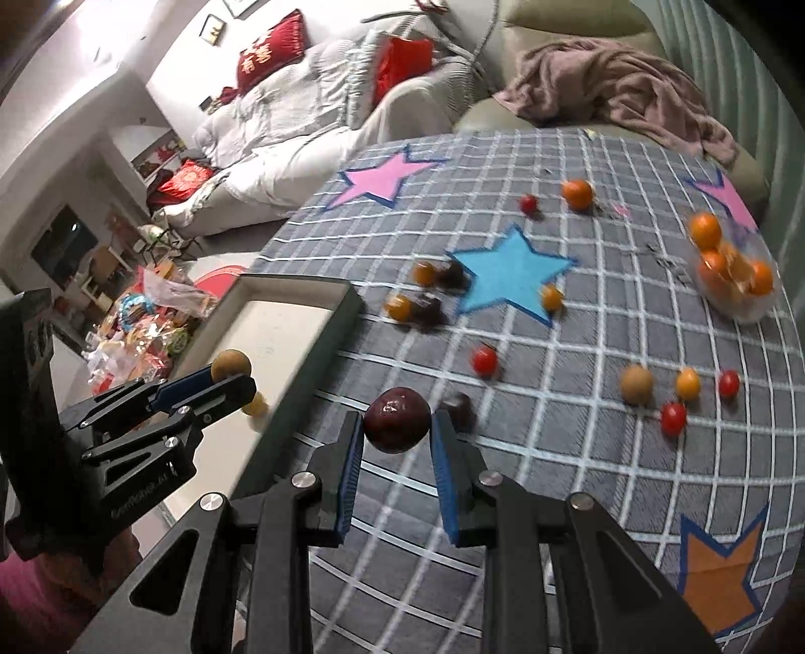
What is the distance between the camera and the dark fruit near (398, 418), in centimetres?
11.9 centimetres
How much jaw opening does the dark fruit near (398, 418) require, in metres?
0.029 metres
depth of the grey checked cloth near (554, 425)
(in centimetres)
18.6 centimetres
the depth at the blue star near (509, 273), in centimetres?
27.1 centimetres
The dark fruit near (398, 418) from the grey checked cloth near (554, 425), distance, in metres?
0.129 metres
